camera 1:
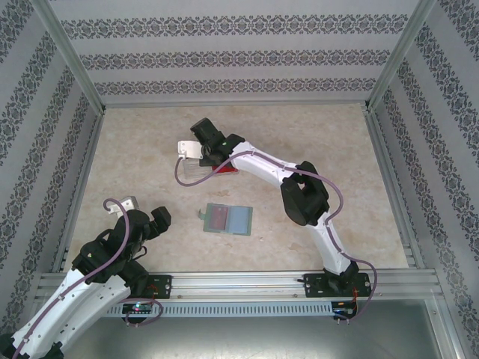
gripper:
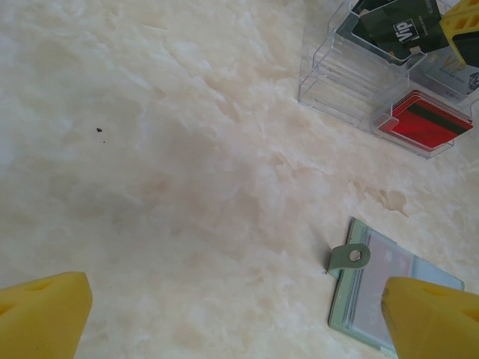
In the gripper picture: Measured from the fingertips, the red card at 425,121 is 0.33 metres away.
